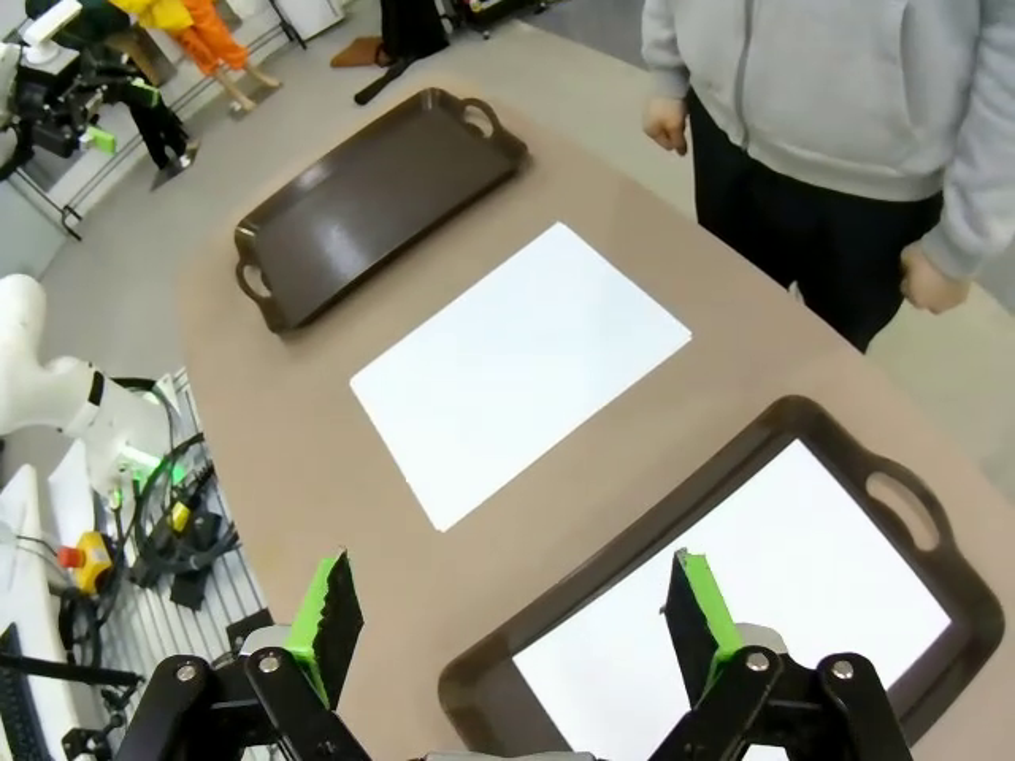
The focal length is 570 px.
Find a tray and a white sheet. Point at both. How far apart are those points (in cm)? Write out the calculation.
Tray: pixel (438, 151), depth ~ 74.6 cm
White sheet: pixel (555, 333), depth ~ 56.2 cm
Gap in the image plane ~ 31.7 cm
Depth gap = 74.6 - 56.2 = 18.4 cm
Total distance = sqrt(gap in the image plane**2 + depth gap**2) = sqrt(31.7**2 + 18.4**2) = 36.7 cm
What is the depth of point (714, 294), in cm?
53.2
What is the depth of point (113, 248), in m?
2.814
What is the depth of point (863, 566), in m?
0.380
